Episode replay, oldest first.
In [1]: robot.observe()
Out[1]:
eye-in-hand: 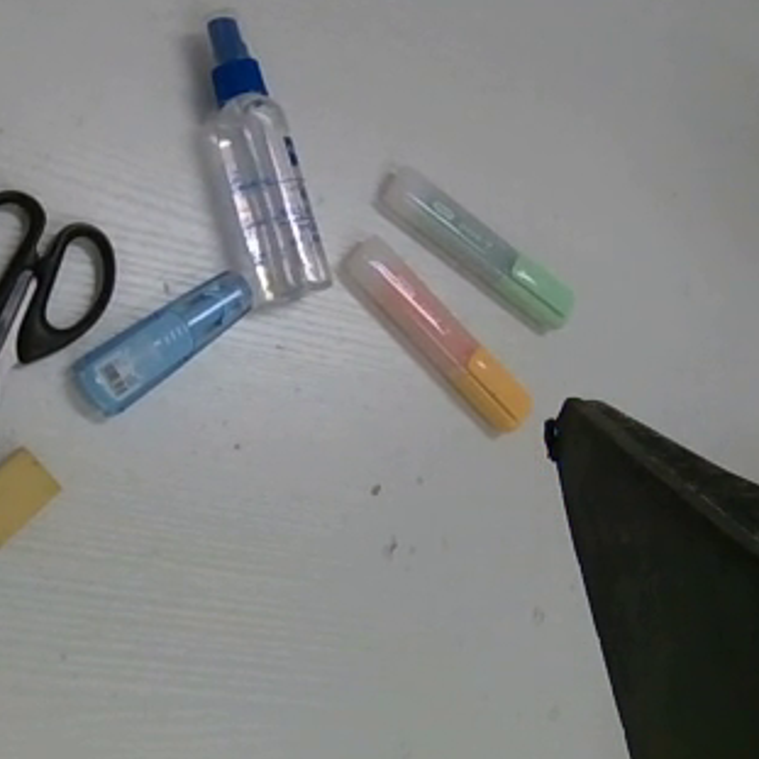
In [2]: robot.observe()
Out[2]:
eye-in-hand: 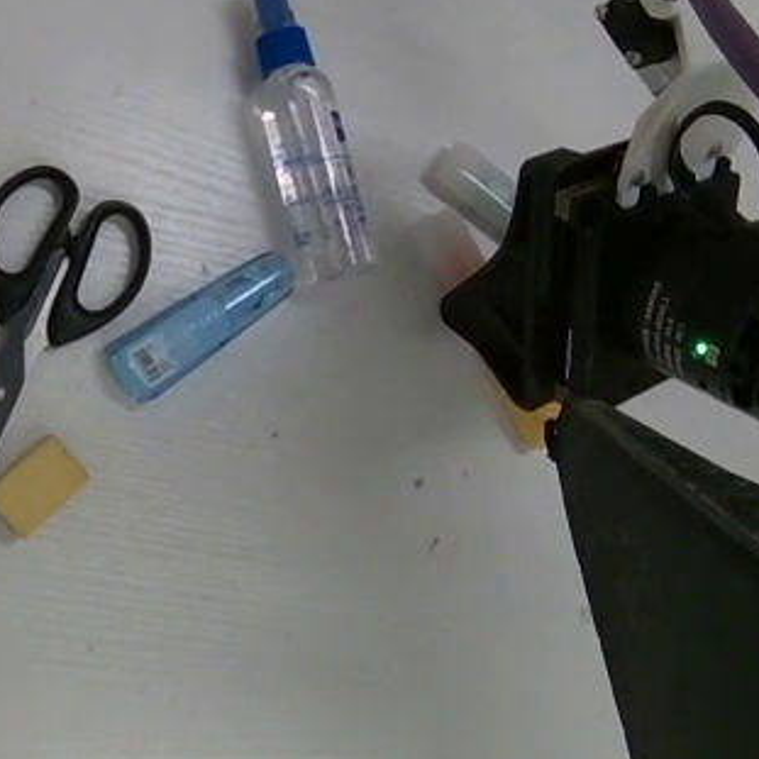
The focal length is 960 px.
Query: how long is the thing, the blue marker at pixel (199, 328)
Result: roughly 8.6 centimetres
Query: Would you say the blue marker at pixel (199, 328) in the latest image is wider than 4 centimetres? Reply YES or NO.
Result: NO
